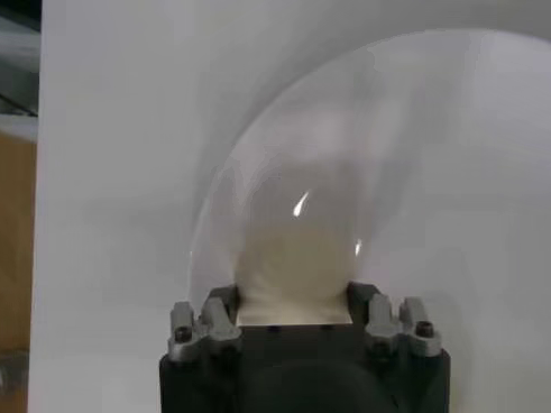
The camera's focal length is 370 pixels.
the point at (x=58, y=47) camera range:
25.5 cm
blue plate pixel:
not found
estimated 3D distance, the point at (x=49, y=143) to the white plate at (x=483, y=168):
29.1 cm
